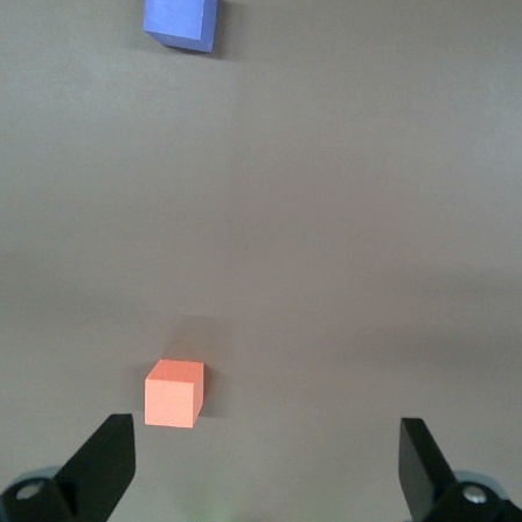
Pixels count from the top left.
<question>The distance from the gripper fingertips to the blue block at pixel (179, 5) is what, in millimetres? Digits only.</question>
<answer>448</answer>
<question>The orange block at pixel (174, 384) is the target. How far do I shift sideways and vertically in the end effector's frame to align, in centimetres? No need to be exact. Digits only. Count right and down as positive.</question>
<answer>-14, 14</answer>
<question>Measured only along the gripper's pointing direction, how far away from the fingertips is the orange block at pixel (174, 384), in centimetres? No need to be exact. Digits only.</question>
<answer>38</answer>
